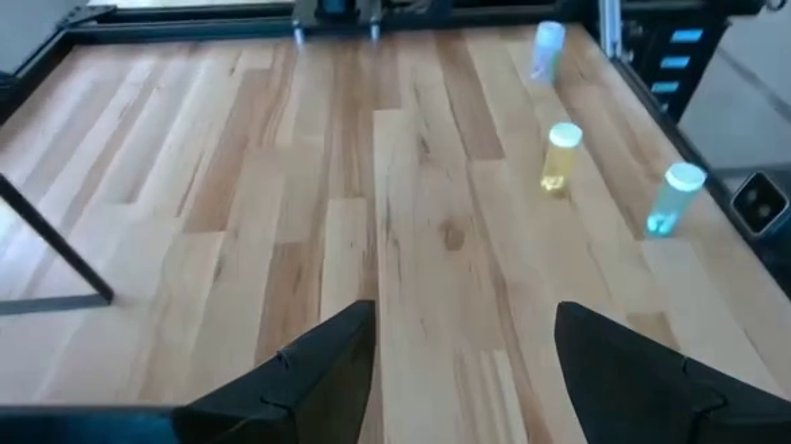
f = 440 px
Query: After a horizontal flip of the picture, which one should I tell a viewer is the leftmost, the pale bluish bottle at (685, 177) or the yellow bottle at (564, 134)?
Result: the pale bluish bottle
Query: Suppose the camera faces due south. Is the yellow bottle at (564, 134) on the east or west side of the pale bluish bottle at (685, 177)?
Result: east
